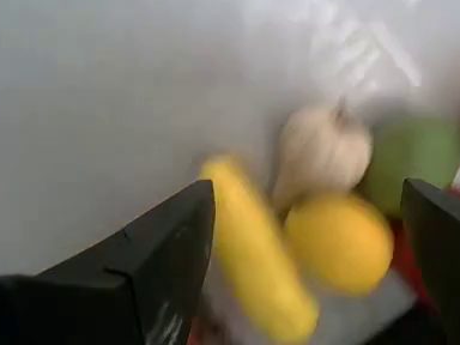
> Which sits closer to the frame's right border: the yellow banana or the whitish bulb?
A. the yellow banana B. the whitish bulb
B
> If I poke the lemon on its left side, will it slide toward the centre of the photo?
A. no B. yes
A
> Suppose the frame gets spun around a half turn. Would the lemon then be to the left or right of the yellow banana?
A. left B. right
A
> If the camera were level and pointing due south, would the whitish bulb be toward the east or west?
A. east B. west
B
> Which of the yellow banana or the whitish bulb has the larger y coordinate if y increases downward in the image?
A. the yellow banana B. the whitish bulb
A
